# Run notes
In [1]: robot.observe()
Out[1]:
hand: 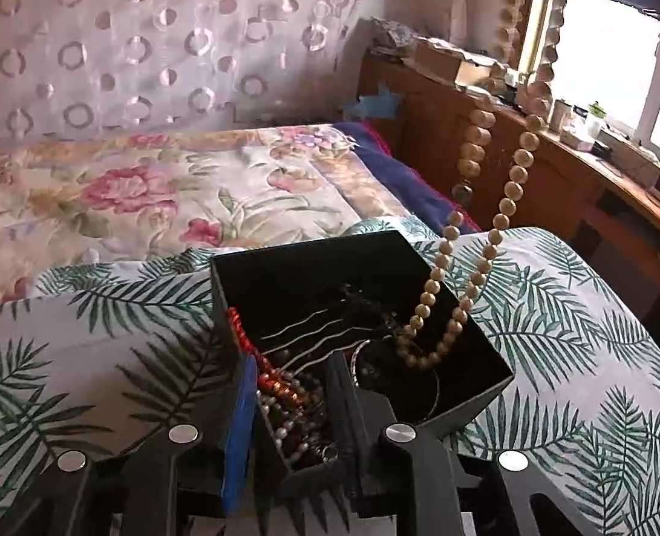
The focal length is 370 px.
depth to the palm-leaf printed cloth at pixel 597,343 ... 28.6 cm
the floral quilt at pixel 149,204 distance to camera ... 81.2 cm
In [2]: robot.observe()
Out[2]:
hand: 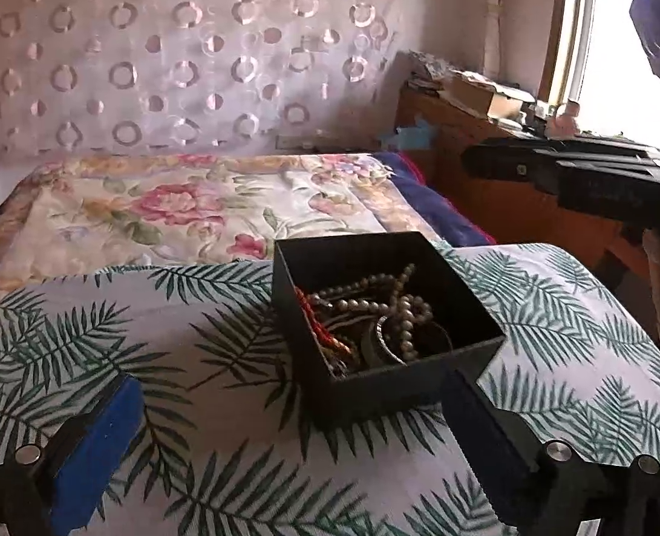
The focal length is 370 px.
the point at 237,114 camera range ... 186.0 cm
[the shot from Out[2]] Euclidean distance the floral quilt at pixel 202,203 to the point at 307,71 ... 125.2 cm
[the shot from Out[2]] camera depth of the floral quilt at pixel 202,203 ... 101.1 cm
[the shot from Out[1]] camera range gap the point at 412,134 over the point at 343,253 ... 154.8 cm
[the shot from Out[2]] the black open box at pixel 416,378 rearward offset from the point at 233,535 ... 5.5 cm
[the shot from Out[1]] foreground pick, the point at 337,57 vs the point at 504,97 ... The point at 504,97
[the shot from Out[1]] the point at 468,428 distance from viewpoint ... 20.6 cm
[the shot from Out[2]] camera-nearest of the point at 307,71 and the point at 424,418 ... The point at 424,418
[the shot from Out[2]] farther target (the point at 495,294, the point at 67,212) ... The point at 67,212
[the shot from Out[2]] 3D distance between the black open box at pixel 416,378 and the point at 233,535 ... 13.4 cm
